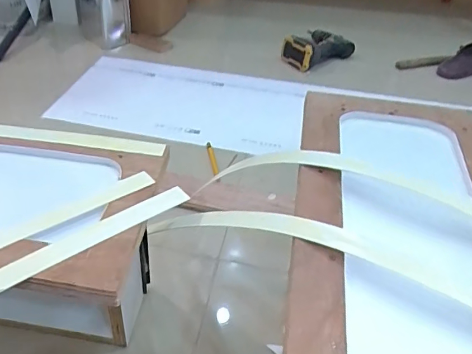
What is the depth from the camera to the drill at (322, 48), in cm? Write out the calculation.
Edges: (282, 59), (353, 42)
Real span across the line of sight ≈ 22.4 cm
Apparent span = √((353 - 282)² + (59 - 42)²) = 73 px
Focal length ≈ 440 px
Distance = focal length × real span / apparent span = 440 × 22.4 / 73 = 135.0 cm
